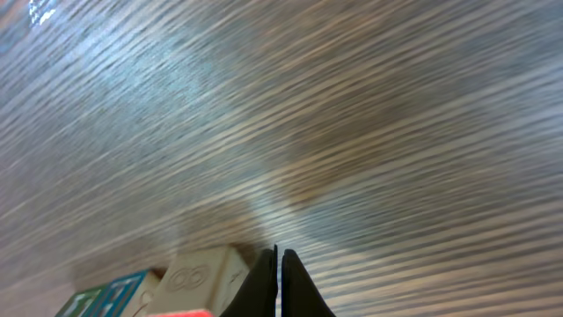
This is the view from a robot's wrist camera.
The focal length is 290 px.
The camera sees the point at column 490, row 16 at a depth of 2.8 inches.
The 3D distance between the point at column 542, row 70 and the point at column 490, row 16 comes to 0.8 inches.
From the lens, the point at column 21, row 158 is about 4.5 inches away.
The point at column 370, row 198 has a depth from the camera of 3.9 inches.
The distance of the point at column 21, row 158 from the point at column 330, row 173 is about 4.9 inches.
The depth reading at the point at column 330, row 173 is 3.8 inches.
